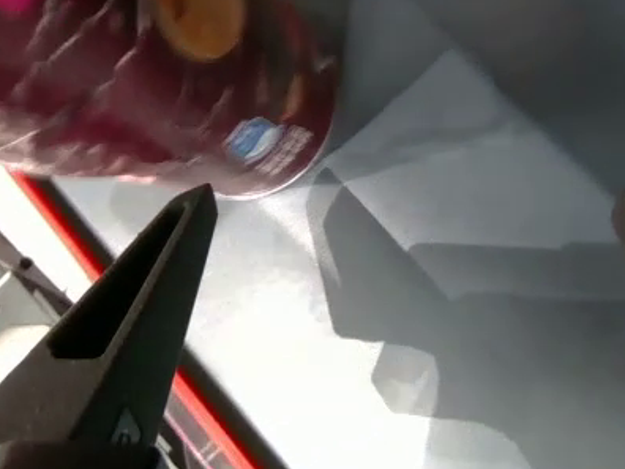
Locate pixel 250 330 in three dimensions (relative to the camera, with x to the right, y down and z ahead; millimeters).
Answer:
(-21, 33, 184)

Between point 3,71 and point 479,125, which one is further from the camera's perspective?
point 479,125

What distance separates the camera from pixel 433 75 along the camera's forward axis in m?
0.166

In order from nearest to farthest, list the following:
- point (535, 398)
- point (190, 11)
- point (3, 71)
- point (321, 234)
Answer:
point (3, 71) → point (190, 11) → point (535, 398) → point (321, 234)

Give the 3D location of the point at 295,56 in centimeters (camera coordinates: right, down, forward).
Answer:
(-0.4, -4.9, 14.2)

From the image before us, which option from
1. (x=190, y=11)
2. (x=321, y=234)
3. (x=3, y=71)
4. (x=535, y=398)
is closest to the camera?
(x=3, y=71)

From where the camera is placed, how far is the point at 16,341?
1.311ft

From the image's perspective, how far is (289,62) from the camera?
137mm

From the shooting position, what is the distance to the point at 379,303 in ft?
0.557

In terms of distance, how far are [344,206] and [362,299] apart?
1.26 inches

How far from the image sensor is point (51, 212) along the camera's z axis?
0.207 metres

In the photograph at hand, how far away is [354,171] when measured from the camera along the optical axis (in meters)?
0.174

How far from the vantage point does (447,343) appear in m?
0.162

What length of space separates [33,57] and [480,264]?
0.423ft

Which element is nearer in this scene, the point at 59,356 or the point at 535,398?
the point at 59,356

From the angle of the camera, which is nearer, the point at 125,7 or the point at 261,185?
the point at 125,7

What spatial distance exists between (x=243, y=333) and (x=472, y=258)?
83mm

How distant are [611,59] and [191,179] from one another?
0.131m

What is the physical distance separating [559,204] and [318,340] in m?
0.090

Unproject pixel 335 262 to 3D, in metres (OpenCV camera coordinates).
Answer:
(0.008, 0.009, 0.175)

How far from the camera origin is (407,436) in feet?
0.541

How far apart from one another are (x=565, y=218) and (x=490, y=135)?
0.036 m

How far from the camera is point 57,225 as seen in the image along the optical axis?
206 mm
